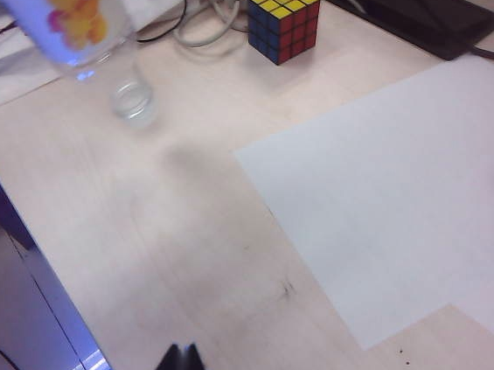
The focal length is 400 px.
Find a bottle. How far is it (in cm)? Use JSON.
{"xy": [79, 25], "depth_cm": 24.2}
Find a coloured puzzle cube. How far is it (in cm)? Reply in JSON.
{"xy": [282, 13], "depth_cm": 42.0}
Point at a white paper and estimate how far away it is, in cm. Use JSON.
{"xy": [378, 187], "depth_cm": 35.6}
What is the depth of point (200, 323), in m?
0.302
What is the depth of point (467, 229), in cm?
32.5
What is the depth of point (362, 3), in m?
0.504
